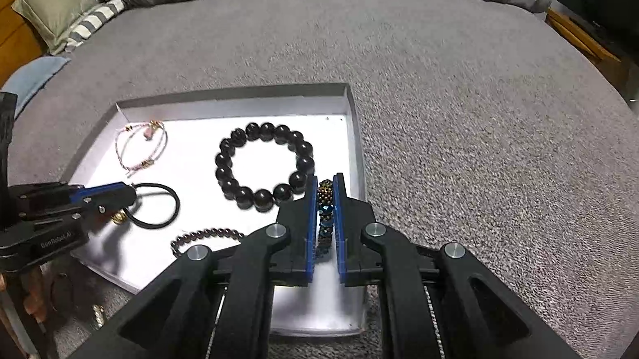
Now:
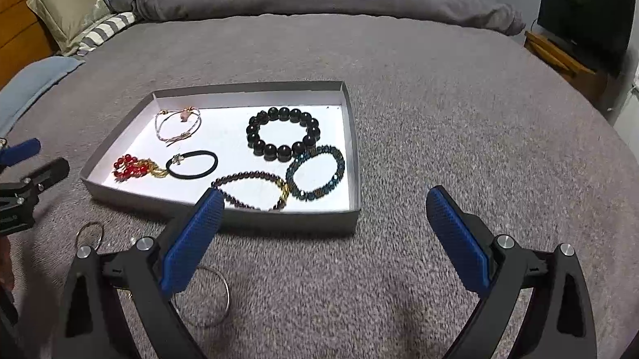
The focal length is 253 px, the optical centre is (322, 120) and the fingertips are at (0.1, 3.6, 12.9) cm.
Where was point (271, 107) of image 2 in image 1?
[251, 122]
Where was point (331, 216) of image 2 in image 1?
[321, 337]
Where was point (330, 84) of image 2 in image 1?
[331, 88]
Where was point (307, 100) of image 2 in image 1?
[300, 108]
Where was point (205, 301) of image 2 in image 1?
out of view
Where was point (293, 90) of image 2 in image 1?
[281, 96]
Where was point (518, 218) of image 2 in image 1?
[564, 287]
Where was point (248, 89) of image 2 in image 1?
[225, 96]
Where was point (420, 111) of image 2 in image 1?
[452, 121]
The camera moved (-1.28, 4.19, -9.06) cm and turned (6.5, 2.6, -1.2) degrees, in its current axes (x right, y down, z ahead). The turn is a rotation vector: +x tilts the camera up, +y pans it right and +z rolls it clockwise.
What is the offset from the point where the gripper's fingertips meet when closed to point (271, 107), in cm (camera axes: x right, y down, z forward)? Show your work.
Match in image 1: (251, 122)
Lens distortion: small
Corrected for the turn = (251, 122) rotated by (-6.5, -2.6, 1.2) degrees = (238, 149)
Shift in y = 149 - 107 = 42 px
Pixels from centre = 149 - 120 = 29 px
Depth = (focal length × move down - pixels from centre × move ahead) / shift = (253 × 4.19 - 29 × (-9.06)) / 42 = (1060.07 - (-262.74)) / 42 = 1322.81 / 42 = 31.5 cm
Right of the camera = (x - centre x) × depth / focal length = (271 - 322) × 31.5 / 253 = -6.3 cm
Down from the camera = (y - centre y) × depth / focal length = (107 - 120) × 31.5 / 253 = -1.6 cm
From the fingertips = (right, down, depth) - fingertips = (-6.3, -1.6, 31.5) - (0.1, 3.6, 12.9) = (-6.4, -5.2, 18.6) cm
If I closed now, would that point be between the fingertips? no
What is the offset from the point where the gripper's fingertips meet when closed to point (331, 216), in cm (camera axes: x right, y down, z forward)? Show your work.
Match in image 1: (321, 337)
Lens distortion: too large to triangulate
Estimated depth ≈ 16.4 cm
Right of the camera ≈ 0.6 cm
Down from the camera ≈ 6.6 cm
From the fingertips = (right, down, depth) - fingertips = (0.6, 6.6, 16.4) - (0.1, 3.6, 12.9) = (0.5, 3.0, 3.5) cm
If I closed now, would that point be between the fingertips? no
